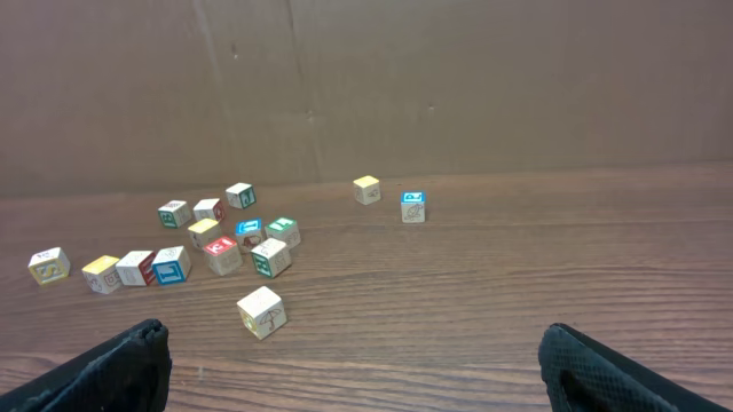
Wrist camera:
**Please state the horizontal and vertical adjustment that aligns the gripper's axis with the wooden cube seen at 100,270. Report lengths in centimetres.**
Shift 29.8 centimetres left and 16.9 centimetres down.

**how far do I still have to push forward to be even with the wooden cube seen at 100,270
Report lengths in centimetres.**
27.3 centimetres or so.

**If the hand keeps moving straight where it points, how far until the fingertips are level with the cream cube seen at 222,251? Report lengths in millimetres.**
Roughly 291 millimetres.

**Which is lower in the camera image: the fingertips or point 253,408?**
Point 253,408 is lower in the camera image.

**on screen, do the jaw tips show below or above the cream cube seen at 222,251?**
In the photo, the jaw tips are below the cream cube seen at 222,251.

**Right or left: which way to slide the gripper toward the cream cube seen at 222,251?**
Left, judging by the image.

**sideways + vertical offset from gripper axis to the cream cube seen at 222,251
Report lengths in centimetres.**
The gripper should go 16.3 centimetres left and 15.4 centimetres down.

